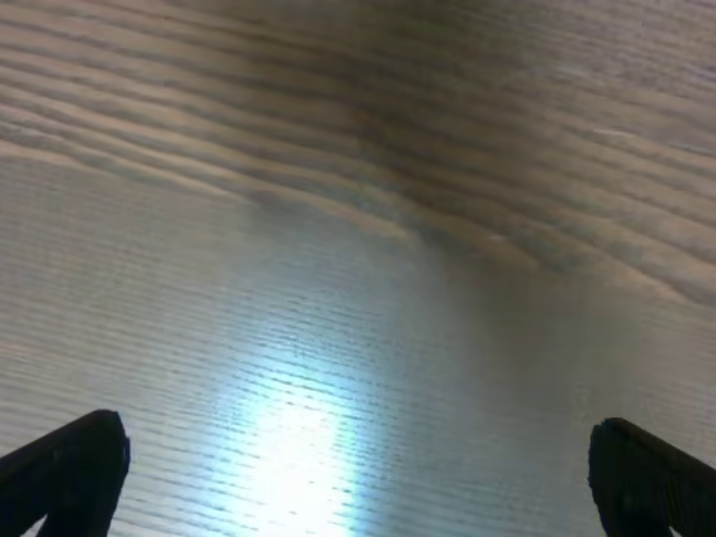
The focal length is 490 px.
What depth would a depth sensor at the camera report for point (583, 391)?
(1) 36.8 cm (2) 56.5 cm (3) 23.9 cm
3

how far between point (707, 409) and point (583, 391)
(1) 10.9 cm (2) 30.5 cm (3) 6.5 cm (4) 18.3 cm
3

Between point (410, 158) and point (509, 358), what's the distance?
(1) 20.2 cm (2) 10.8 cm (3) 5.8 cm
2

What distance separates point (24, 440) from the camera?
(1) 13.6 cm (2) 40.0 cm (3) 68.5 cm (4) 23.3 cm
4

